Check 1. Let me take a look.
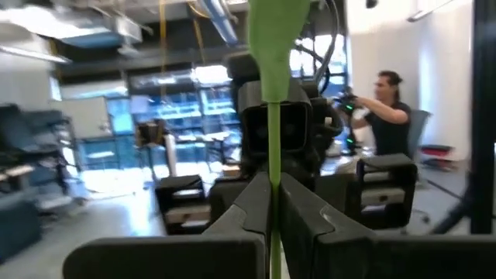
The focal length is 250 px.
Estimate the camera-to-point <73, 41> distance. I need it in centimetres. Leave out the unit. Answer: 408
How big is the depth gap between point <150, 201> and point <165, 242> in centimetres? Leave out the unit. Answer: 361
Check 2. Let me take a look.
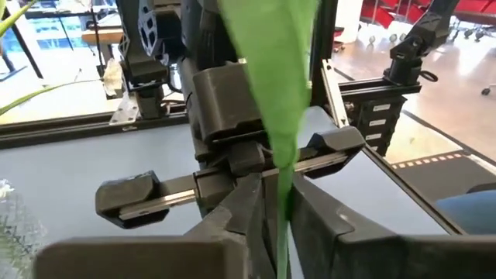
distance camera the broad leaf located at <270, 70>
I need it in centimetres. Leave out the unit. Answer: 8
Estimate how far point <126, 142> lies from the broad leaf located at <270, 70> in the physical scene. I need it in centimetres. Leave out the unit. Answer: 46
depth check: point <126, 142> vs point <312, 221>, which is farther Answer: point <126, 142>
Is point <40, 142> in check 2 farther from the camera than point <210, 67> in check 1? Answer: no
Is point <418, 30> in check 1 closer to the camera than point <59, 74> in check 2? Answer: no
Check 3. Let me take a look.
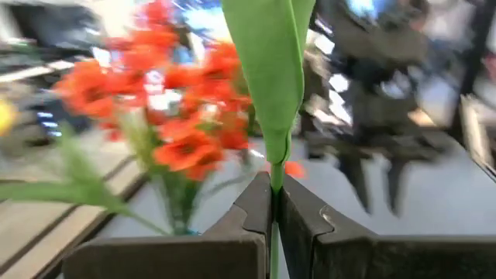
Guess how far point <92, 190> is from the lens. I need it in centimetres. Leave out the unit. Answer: 22
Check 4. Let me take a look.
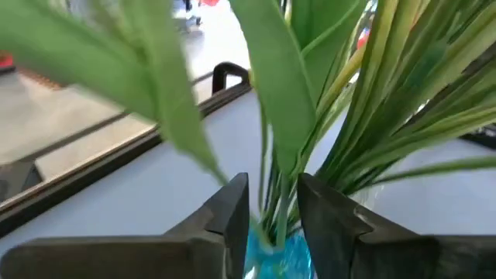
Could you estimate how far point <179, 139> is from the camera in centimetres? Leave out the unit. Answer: 9
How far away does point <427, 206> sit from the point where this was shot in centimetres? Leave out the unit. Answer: 33
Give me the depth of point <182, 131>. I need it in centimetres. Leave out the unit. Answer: 9
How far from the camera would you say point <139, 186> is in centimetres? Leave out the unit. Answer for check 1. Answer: 410
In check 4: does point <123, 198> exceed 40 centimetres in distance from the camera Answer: no
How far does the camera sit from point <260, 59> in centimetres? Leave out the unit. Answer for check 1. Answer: 9
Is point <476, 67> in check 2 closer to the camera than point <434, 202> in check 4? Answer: no
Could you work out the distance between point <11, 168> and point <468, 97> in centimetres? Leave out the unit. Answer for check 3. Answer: 340
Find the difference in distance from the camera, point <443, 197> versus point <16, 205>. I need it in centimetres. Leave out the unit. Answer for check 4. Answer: 8
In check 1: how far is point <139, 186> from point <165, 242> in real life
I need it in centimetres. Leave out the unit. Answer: 451
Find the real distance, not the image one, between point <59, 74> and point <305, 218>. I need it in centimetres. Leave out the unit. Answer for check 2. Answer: 403
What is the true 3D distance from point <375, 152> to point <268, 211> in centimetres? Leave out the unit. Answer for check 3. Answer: 31
